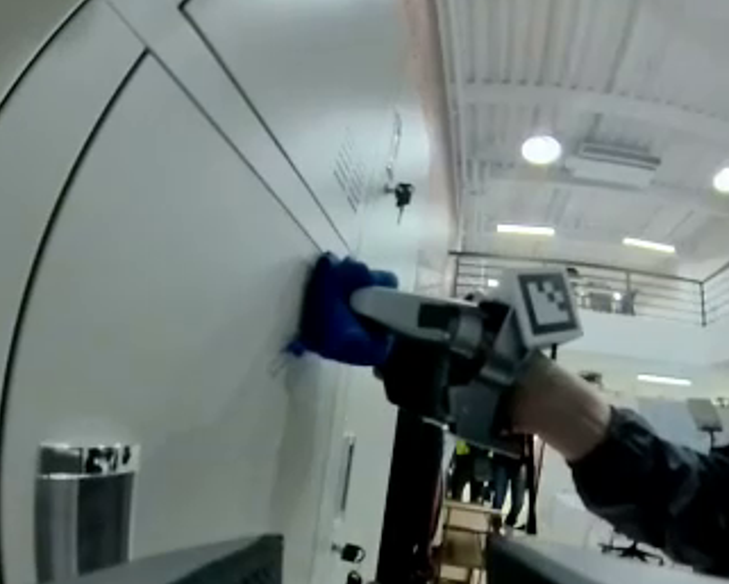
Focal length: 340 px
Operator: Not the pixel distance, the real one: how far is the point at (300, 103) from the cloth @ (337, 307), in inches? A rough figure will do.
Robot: 6
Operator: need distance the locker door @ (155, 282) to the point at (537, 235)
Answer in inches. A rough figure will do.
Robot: 217
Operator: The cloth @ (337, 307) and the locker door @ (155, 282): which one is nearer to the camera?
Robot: locker door
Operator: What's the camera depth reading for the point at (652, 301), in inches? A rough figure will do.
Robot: 156
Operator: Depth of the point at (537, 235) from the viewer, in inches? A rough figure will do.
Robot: 193
